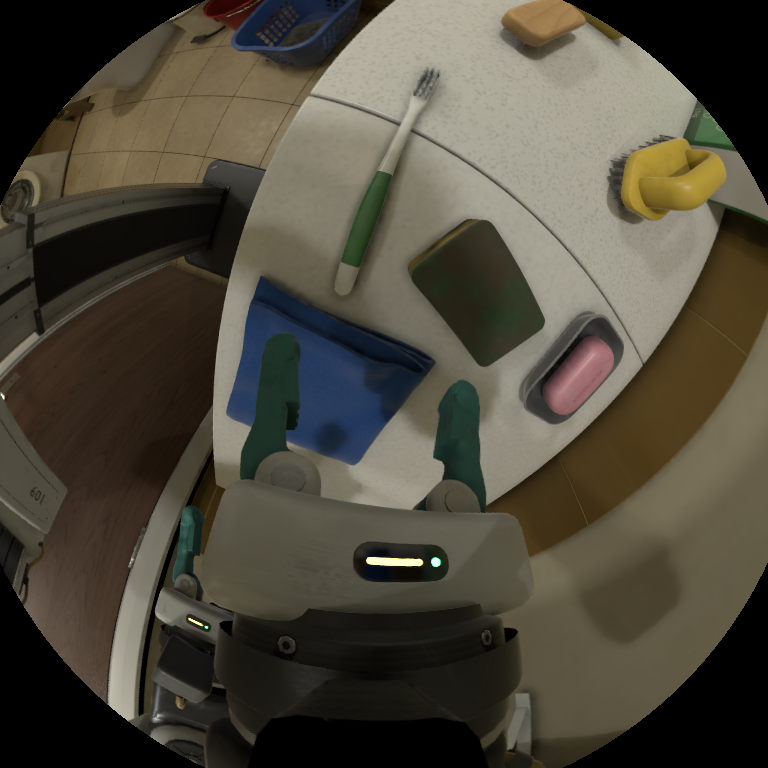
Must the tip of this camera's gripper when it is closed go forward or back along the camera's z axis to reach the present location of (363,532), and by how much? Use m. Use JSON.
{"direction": "back", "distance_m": 0.081}

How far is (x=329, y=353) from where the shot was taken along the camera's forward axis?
0.632 ft

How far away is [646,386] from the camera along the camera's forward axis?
208 mm

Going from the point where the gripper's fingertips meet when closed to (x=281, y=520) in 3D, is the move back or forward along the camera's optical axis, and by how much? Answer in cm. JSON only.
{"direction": "back", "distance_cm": 8.4}

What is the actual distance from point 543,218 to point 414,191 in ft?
0.34

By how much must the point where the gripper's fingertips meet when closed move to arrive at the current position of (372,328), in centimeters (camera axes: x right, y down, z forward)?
(-0.5, -4.0, 8.0)

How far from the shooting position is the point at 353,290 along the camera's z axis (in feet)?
0.60

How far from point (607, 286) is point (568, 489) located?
10.64 inches

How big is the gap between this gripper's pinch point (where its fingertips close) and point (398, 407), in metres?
0.10

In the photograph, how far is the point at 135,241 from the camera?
1.028 ft

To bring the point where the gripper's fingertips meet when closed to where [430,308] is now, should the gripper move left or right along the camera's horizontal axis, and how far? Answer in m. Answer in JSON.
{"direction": "right", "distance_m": 0.041}

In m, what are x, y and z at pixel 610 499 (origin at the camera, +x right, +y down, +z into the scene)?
(0.284, 0.145, 0.207)

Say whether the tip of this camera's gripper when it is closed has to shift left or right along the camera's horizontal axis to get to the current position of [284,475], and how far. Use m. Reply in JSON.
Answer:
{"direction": "left", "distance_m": 0.022}

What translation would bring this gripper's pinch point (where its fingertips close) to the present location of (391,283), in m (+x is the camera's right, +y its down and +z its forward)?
(0.010, -0.070, 0.058)

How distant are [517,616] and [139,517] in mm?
671

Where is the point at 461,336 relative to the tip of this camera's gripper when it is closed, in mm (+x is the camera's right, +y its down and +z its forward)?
(59, -29, 49)

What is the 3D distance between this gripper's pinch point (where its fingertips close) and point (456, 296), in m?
0.08

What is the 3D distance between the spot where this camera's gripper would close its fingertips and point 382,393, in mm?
93

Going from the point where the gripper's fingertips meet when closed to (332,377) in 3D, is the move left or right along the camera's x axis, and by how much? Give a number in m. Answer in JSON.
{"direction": "left", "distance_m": 0.038}

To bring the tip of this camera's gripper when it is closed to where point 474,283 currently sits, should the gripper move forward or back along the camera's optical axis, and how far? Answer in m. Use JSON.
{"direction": "forward", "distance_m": 0.025}
